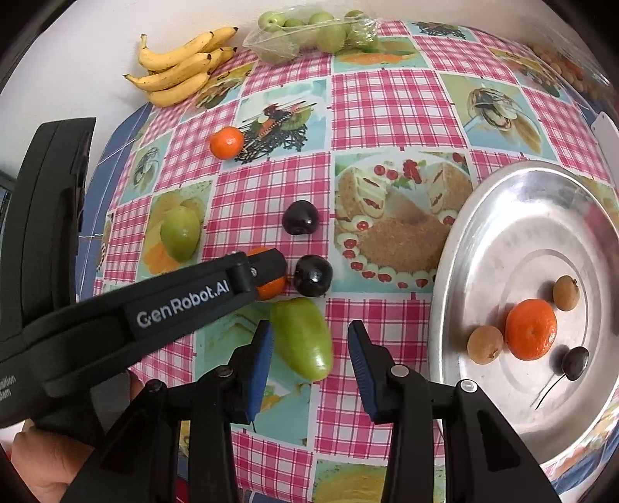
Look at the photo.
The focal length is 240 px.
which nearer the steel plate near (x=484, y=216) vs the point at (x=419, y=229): steel plate near (x=484, y=216)
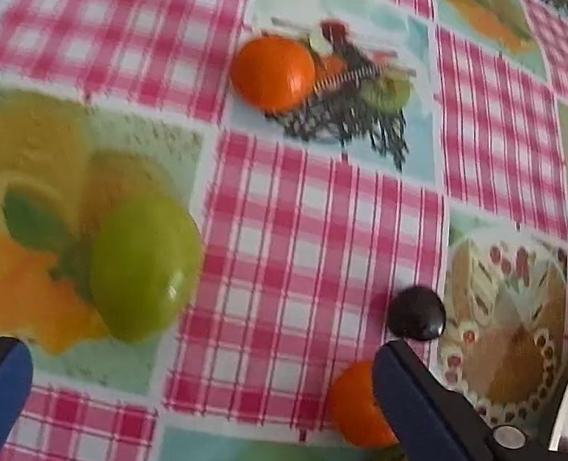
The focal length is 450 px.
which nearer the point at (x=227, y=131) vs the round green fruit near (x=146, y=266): round green fruit near (x=146, y=266)
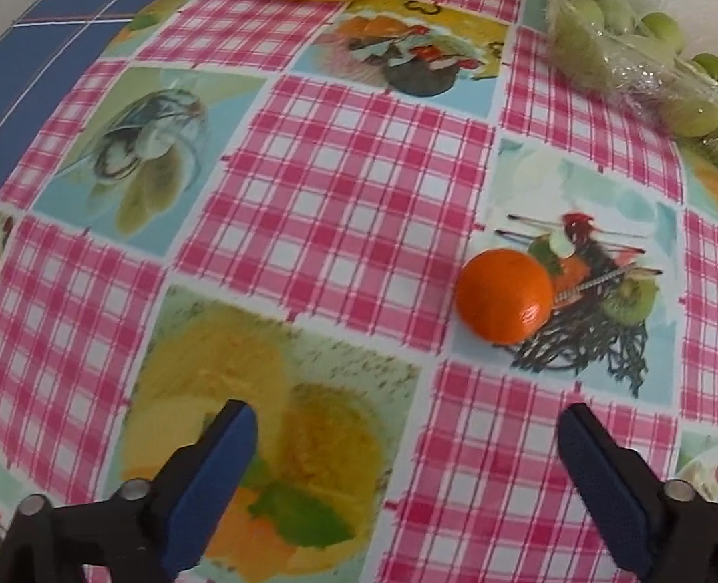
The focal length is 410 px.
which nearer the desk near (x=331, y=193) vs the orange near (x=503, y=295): orange
